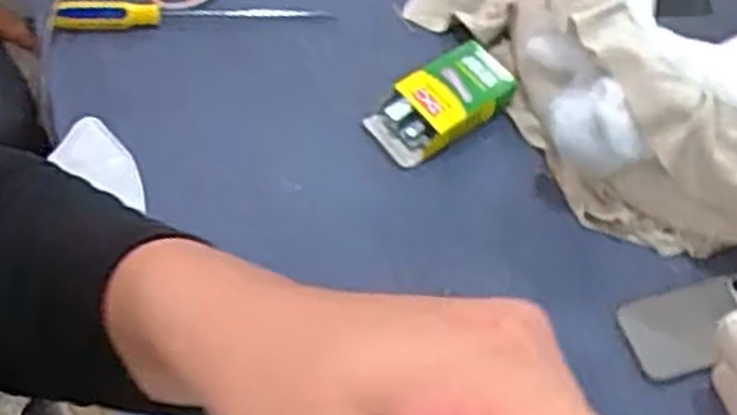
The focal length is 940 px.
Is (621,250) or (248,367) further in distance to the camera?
(621,250)

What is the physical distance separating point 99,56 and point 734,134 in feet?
2.161

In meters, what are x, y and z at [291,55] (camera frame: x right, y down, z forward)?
(-0.085, -0.168, 1.039)

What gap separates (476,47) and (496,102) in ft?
0.217

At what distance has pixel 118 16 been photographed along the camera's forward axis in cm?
102.7

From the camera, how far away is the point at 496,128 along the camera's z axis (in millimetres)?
1000

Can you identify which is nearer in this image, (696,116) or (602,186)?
(696,116)

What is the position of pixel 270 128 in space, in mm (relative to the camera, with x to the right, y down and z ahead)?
(-107, -86, 1024)

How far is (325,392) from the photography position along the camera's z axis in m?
0.240

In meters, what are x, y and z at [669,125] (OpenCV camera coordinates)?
(0.271, -0.074, 0.856)

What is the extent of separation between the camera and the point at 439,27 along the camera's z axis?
109.3 cm

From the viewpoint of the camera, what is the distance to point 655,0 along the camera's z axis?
2.985ft

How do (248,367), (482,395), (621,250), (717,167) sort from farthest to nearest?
(621,250) > (717,167) > (248,367) > (482,395)

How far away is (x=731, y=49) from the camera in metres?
0.883

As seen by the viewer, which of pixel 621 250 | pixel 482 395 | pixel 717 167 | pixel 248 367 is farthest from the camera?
pixel 621 250

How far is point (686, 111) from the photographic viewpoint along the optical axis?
85.7 cm

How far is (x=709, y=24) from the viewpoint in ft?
2.992

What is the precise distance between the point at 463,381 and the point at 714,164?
683mm

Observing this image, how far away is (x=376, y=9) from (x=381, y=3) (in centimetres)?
1.2

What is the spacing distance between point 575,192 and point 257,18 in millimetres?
400

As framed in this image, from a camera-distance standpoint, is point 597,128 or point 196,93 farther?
point 196,93

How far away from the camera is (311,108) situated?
102.2cm

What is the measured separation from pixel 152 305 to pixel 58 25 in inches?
31.52
